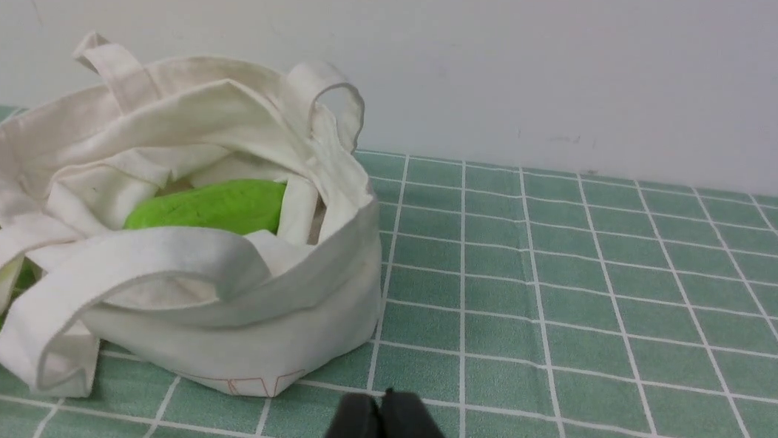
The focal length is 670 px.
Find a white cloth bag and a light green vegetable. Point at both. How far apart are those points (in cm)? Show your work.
White cloth bag: pixel (234, 307), depth ≈ 29.1 cm
Light green vegetable: pixel (234, 206), depth ≈ 41.5 cm
Offset across the image ≈ 5.8 cm
Depth offset = 41.5 - 29.1 = 12.4 cm
Straight-line distance = √(offset across the image² + depth offset²) = √(5.8² + 12.4²) = 13.7 cm
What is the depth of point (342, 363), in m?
0.38
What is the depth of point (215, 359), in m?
0.32
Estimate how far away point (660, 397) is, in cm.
38.7
